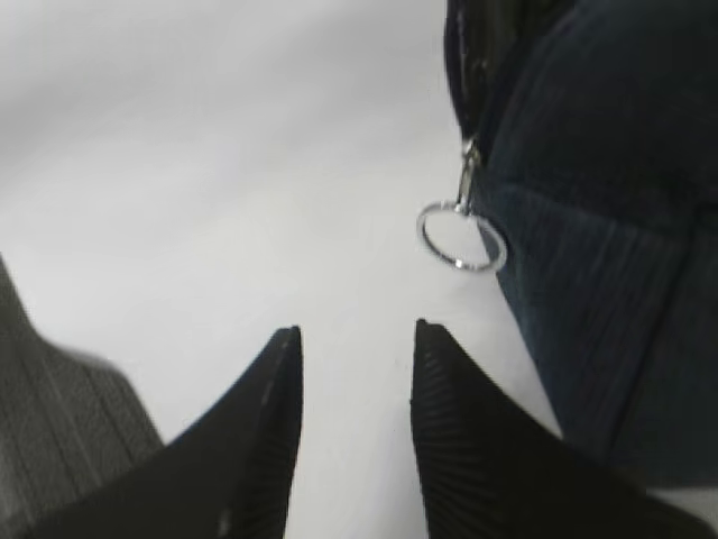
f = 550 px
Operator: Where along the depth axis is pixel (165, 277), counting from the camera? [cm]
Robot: 28.5 cm
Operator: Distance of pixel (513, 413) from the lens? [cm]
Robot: 8.3 cm
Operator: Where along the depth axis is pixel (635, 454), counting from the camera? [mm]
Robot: 166 mm
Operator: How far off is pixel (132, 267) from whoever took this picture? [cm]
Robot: 29.4 cm
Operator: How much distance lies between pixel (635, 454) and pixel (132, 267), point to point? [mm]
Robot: 246 mm
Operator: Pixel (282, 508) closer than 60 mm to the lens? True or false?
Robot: false
